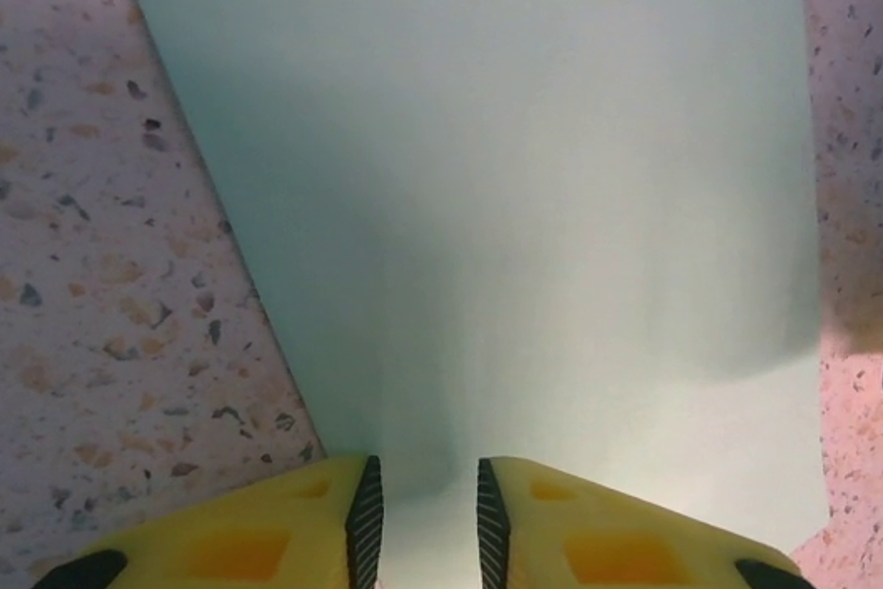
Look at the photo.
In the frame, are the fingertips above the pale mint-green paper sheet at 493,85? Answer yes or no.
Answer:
no
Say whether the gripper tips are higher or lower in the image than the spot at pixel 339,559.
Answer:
higher
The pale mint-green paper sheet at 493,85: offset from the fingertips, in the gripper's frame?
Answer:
0.3 in right, 2.0 in up and 1.0 in forward
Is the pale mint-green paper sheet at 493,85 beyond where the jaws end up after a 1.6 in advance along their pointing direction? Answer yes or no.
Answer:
no
